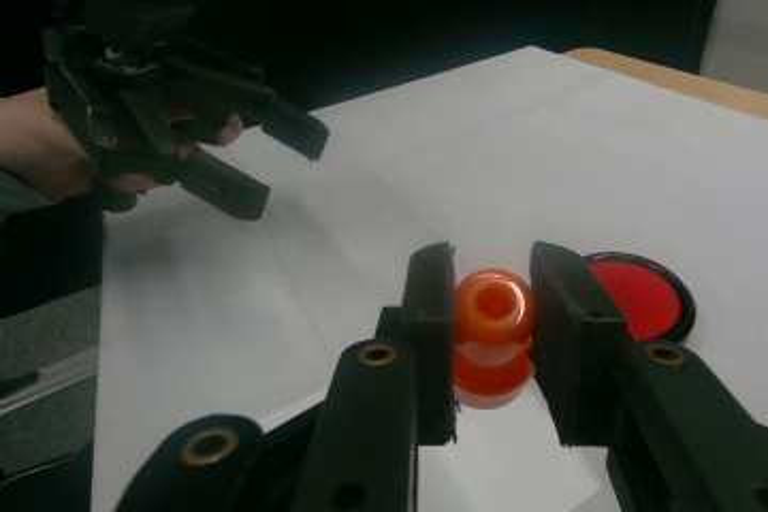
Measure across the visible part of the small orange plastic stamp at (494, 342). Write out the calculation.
Real size: about 3.1 cm
Opposite edges: (492, 409), (497, 270)
Size in the image = sqrt((497 - 492)^2 + (409 - 270)^2) = 139 px
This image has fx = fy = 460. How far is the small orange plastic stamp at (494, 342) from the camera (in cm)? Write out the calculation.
Distance = focal length * real size / size in the image = 460 * 3.1 / 139 = 10.3 cm
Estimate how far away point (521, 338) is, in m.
0.094
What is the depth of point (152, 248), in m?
0.324
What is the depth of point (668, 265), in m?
0.258
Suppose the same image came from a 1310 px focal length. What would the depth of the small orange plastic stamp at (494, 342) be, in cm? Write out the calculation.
Distance = focal length * real size / size in the image = 1310 * 3.1 / 139 = 29.2 cm
